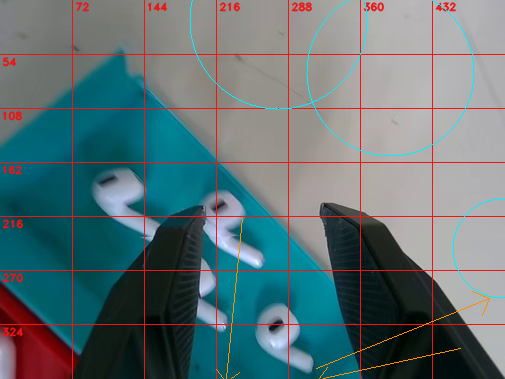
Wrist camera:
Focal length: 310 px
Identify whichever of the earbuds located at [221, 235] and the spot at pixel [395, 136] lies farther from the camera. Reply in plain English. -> Between the earbuds located at [221, 235] and the spot at pixel [395, 136], the object deeper in the scene is the spot at pixel [395, 136].
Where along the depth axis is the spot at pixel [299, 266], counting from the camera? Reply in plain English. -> The camera sees the spot at pixel [299, 266] at a depth of 14.6 cm.
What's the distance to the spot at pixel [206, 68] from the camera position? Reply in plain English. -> The spot at pixel [206, 68] lies at roughly 14.9 cm from the camera.
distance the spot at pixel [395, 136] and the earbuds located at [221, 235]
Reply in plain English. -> The estimated distance from the earbuds located at [221, 235] to the spot at pixel [395, 136] is 10.7 cm.
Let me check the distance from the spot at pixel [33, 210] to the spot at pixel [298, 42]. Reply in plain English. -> The distance of the spot at pixel [33, 210] from the spot at pixel [298, 42] is about 14.3 cm.
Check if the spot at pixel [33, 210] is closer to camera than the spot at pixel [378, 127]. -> yes
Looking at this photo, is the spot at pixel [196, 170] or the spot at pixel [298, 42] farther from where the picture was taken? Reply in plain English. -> Between the spot at pixel [196, 170] and the spot at pixel [298, 42], the object deeper in the scene is the spot at pixel [298, 42].
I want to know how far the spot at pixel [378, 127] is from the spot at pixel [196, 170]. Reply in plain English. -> The spot at pixel [378, 127] and the spot at pixel [196, 170] are 9.9 cm apart.
